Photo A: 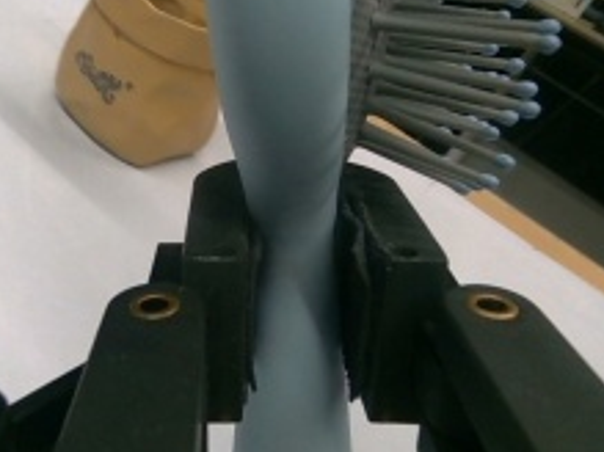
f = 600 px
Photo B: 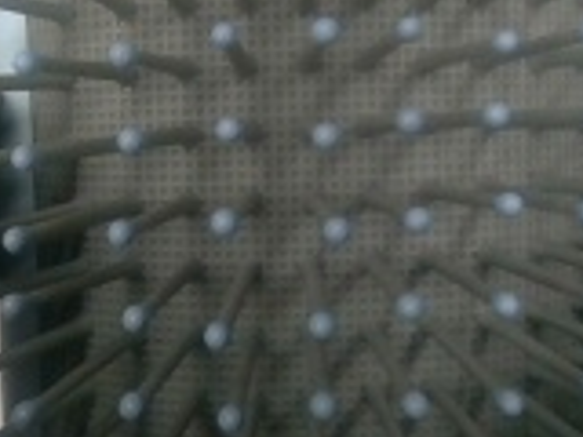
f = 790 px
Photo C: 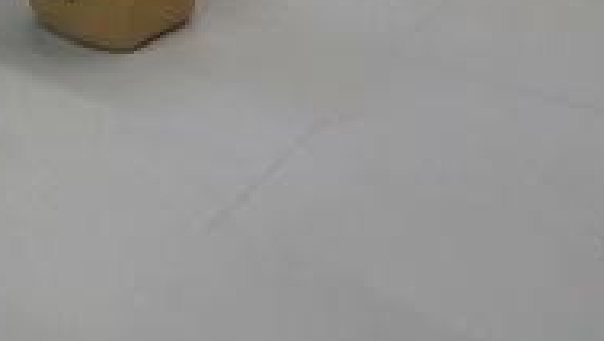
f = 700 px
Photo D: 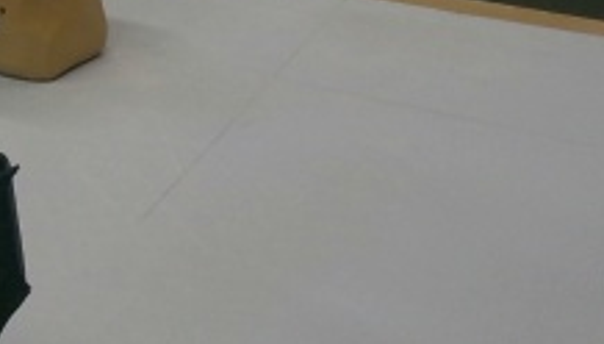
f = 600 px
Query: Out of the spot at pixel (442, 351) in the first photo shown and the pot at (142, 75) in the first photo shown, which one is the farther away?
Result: pot at (142, 75) in the first photo shown
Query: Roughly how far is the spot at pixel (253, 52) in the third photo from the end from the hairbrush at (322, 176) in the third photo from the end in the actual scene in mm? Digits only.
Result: 17
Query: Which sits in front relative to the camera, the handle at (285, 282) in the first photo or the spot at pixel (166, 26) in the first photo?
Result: handle at (285, 282) in the first photo
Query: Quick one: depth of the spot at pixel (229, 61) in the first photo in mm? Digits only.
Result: 70
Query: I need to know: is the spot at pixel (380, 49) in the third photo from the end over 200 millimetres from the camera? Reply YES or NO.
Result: NO
